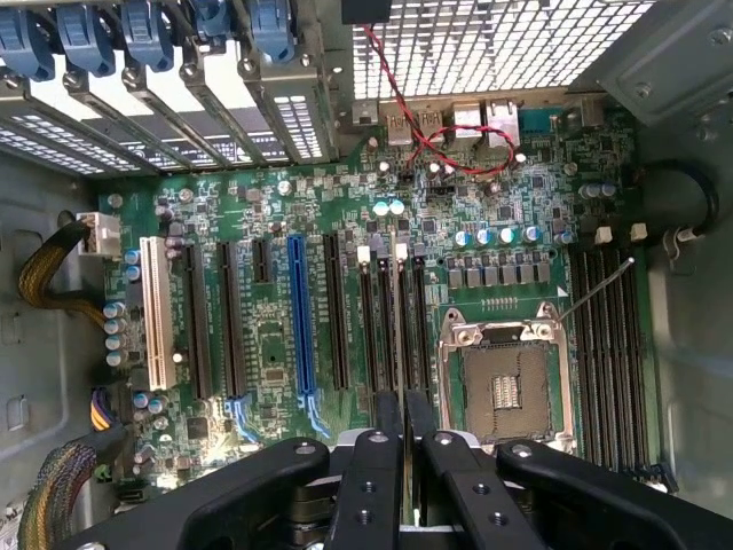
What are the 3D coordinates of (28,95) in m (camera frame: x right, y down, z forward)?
(-0.119, -0.065, 0.158)

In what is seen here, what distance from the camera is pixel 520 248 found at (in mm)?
267

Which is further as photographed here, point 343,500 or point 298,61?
point 298,61

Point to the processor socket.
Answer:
[504,391]

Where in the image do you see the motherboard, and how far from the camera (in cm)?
[268,343], 26.7 cm

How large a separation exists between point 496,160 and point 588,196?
0.189ft

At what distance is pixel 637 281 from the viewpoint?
26.7 cm

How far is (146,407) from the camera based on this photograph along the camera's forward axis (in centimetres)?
26.1

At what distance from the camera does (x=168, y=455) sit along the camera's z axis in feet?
0.87

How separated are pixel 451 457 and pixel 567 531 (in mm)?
27

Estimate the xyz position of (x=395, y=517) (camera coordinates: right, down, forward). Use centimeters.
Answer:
(0.5, 4.0, 7.6)

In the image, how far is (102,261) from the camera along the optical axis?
26.4 cm

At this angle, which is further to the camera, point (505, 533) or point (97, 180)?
point (97, 180)

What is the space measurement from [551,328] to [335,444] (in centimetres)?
14.4

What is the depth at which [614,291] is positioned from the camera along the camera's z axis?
0.26 meters

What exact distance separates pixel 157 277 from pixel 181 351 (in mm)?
45

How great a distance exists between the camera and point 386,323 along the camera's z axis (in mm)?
264

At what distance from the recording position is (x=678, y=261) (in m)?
0.25

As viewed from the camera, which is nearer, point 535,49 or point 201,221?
point 535,49
